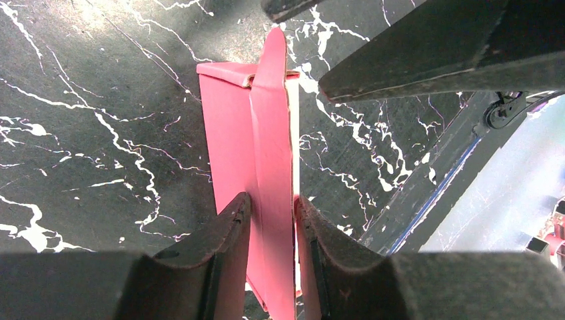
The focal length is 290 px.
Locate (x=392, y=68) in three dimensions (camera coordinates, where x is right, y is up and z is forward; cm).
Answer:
(3.4, 2.7, 8.3)

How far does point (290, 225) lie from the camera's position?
121 mm

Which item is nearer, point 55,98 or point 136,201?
point 55,98

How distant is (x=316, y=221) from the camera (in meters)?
0.101

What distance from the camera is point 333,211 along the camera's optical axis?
0.916 feet

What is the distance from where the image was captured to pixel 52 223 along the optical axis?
165 mm

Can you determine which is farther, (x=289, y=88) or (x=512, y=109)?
(x=512, y=109)

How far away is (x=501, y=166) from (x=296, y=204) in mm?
447

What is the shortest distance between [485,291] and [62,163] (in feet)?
0.626

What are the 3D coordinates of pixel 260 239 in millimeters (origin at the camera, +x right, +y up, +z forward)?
(-8, -37, 141)

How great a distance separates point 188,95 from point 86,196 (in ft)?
0.279

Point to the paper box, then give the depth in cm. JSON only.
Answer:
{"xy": [233, 133], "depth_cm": 14.1}

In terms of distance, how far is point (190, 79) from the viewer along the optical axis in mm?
176

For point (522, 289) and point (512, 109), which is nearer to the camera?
point (522, 289)

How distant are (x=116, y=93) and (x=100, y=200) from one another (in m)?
0.066

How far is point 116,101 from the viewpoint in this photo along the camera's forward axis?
161 millimetres

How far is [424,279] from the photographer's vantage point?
0.103 feet

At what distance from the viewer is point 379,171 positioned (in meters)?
0.293
